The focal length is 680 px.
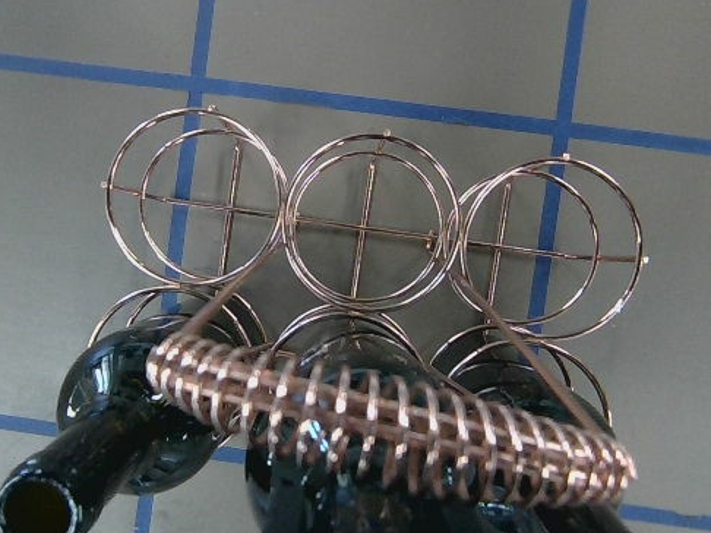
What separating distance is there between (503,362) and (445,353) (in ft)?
0.244

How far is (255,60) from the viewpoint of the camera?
1.429 ft

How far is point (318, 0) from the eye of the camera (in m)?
0.434

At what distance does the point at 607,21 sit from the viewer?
0.436m

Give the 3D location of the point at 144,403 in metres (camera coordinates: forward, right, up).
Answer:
(0.250, -0.079, -0.051)

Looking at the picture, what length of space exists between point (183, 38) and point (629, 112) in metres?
0.289

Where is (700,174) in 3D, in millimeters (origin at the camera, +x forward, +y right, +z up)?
(439, 218, 58)

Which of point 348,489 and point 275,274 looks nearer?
point 348,489

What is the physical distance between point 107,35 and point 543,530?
38.7cm

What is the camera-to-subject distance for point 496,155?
43.9 centimetres

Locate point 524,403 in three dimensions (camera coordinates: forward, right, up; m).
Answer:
(0.314, 0.077, -0.063)

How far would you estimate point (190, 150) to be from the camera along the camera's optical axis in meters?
0.438

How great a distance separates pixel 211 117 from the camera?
43.7 centimetres

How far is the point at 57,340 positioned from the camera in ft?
1.451

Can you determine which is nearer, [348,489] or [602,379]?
[348,489]

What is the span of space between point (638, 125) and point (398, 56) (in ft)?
0.519

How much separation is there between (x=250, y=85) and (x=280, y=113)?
0.026 meters

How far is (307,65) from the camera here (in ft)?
1.430

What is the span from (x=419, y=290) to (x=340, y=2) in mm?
192

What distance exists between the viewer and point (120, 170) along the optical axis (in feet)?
1.437
